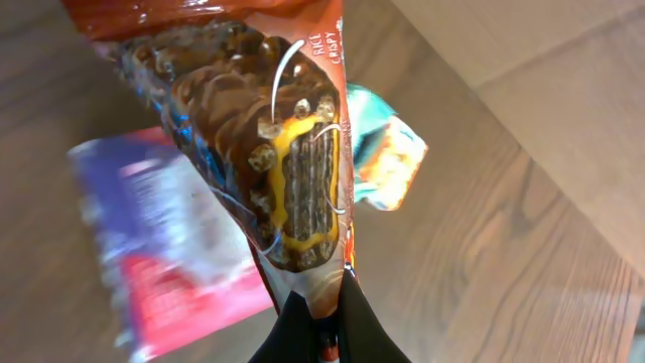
I need to know: is the teal packet seen at (391, 151) over 18 cm from the camera? (yes/no) Yes.
What is the depth value of pixel (582, 81), in centimeters? Just the number. 31.4
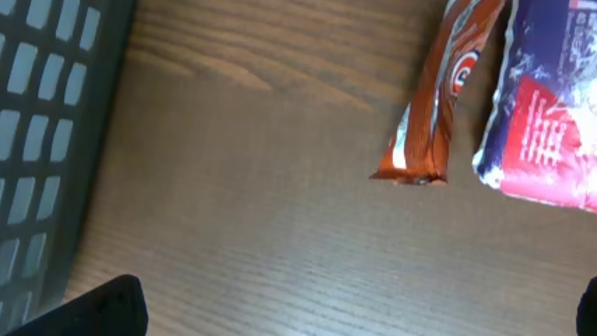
I need to know: is the bar seen at (452, 65) over 50 cm from the camera? (yes/no) No.
What is the depth value of pixel (320, 291), in centimeters? Just the number. 31.7
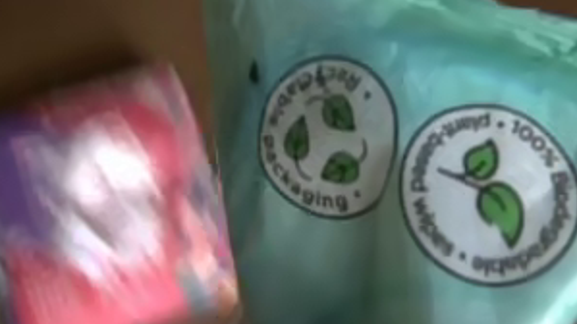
I need to know: is pixel (568, 68) over 10 cm from the camera? (yes/no) No.
What is the depth value of the green plastic packet seen at (498, 207), in centimeters? Just the number. 6.6
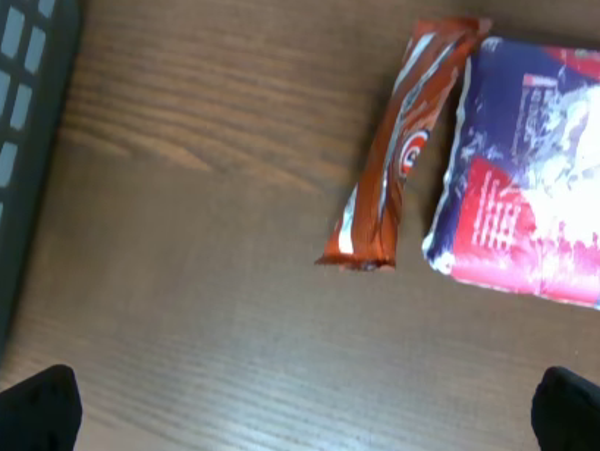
I need to know: is pixel (376, 288) over 10 cm from the camera? (yes/no) Yes.
What is the depth value of the counter seen at (198, 312), in centimeters? Just the number. 32.2
